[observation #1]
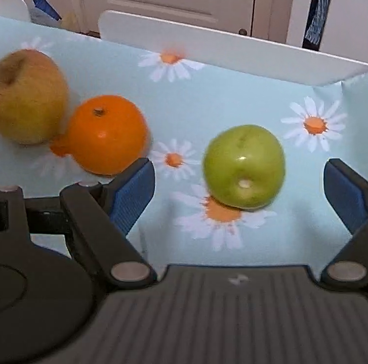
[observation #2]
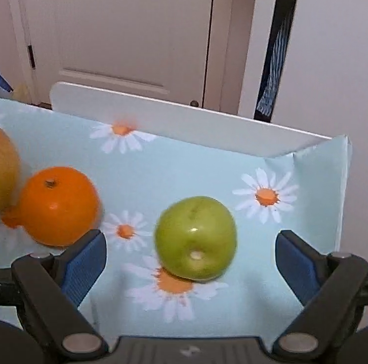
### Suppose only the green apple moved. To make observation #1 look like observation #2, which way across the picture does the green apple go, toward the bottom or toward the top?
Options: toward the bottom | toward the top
toward the bottom

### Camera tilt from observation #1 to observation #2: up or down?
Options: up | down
up

